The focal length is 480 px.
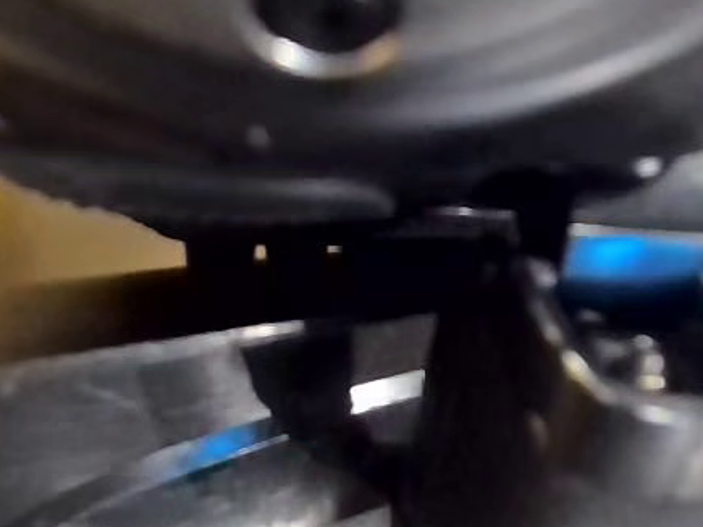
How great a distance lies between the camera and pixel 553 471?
0.161ft

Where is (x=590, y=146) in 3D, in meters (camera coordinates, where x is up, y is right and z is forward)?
(0.011, 0.024, 0.050)

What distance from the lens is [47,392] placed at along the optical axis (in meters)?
0.068

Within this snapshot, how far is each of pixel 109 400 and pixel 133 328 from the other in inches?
0.45

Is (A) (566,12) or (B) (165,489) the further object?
(B) (165,489)

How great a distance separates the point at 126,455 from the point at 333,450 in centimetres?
3.6

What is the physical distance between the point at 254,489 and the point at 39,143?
6.6 cm

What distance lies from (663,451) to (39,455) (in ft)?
0.270

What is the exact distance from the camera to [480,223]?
0.219ft

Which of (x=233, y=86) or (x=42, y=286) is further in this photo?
(x=42, y=286)

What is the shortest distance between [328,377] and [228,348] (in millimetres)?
18

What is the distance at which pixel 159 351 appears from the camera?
7.1cm

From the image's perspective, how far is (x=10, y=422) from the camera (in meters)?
0.067

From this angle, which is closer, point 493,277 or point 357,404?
point 493,277

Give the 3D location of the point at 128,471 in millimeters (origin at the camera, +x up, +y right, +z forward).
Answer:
(-35, -38, 77)

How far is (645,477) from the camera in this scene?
45 mm

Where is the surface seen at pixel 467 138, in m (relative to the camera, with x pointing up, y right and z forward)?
(0.012, 0.011, 0.048)

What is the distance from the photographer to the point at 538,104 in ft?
0.153

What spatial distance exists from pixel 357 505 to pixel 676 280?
0.070 m

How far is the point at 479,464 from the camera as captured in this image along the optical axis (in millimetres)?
60

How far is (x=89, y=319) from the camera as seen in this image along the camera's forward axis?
74 mm
